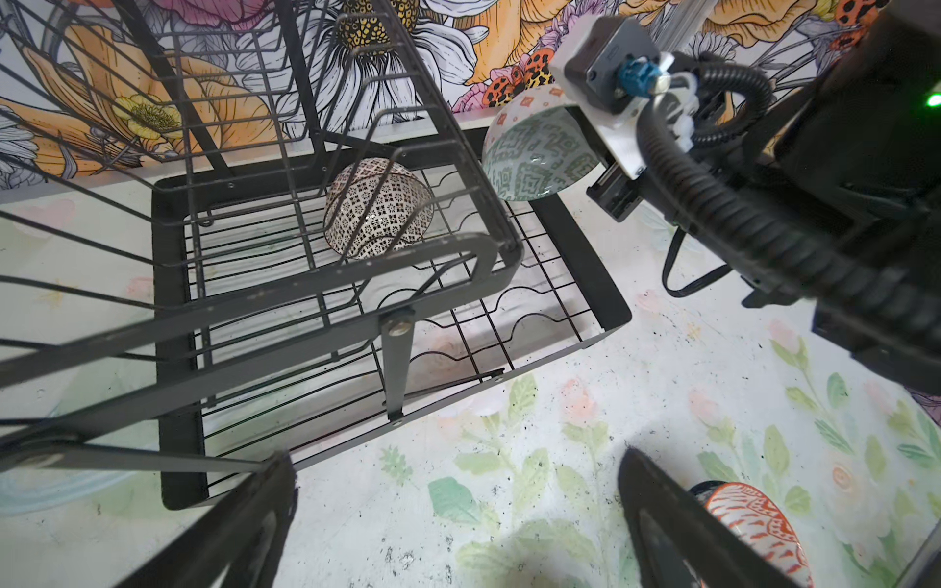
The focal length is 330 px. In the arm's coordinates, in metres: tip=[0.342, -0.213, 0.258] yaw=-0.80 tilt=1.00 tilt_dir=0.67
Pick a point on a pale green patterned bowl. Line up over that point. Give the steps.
Pale green patterned bowl: pixel (534, 152)
Spot straight below the gripper: (414, 485)
Gap right in the picture ≈ 0.095 m
Gap up in the picture ≈ 0.260 m
Picture right, in the arm's axes = (cos(yaw), sin(yaw)) = (cos(-0.80), sin(-0.80)) = (0.697, -0.717)
Picture up, in the arm's axes = (-sin(yaw), cos(yaw)) = (0.717, 0.697)
Move = gap right · picture right + gap up · picture up = 0.095 · (0.697, -0.717) + 0.260 · (0.717, 0.697) = (0.253, 0.113) m
Target = tip + move = (0.342, -0.213) + (0.253, 0.113) = (0.595, -0.100) m
Length of the move = √(0.253² + 0.113²) = 0.277 m
Lined up before the move (within 0.02 m)? 0.277 ≥ 0.02, so no
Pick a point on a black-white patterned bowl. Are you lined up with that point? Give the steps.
Black-white patterned bowl: pixel (376, 213)
Spot straight below the gripper: (414, 485)
Gap right in the picture ≈ -0.053 m
Gap up in the picture ≈ 0.218 m
Picture right, in the arm's axes = (cos(yaw), sin(yaw)) = (cos(-0.80), sin(-0.80)) = (0.697, -0.717)
Picture up, in the arm's axes = (-sin(yaw), cos(yaw)) = (0.717, 0.697)
Move = gap right · picture right + gap up · picture up = -0.053 · (0.697, -0.717) + 0.218 · (0.717, 0.697) = (0.119, 0.190) m
Target = tip + move = (0.342, -0.213) + (0.119, 0.190) = (0.461, -0.023) m
Length of the move = √(0.119² + 0.190²) = 0.224 m
Lined up (within 0.02 m)? 0.224 ≥ 0.02, so no
